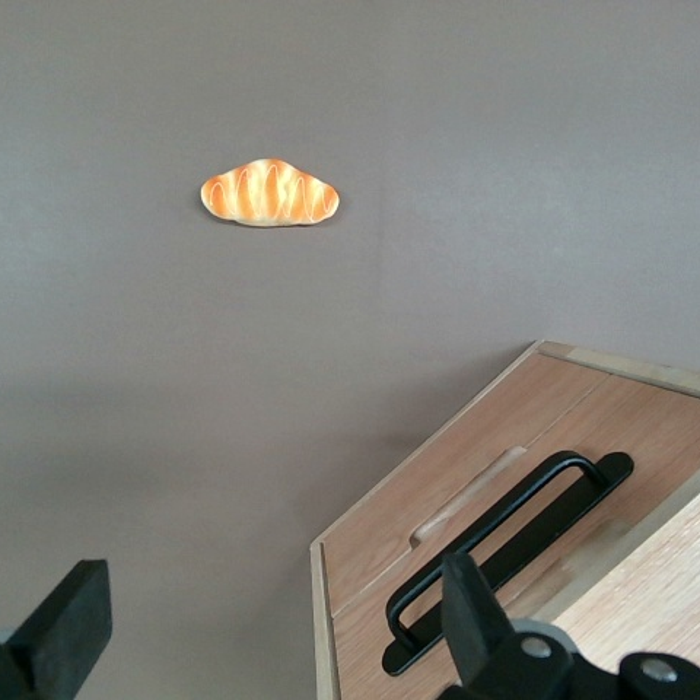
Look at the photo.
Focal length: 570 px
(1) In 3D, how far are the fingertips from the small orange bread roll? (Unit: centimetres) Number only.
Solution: 43.0
